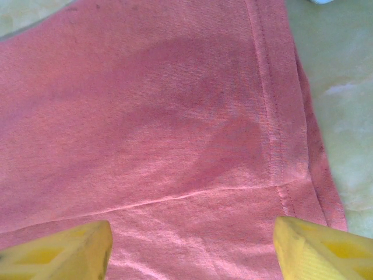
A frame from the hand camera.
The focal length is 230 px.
To have my jaws aim straight at the stitched hem at x=274, y=134, which way in my camera view: up or down?
[A] up
[B] down
Answer:
A
So is the stitched hem at x=274, y=134 left of the fingers, or right of them?
[A] right
[B] left
Answer:
A
what's the forward distance to the stitched hem at x=274, y=134 from the fingertips along the tool axis
[A] 0.109 m
[B] 0.056 m
Answer:
B
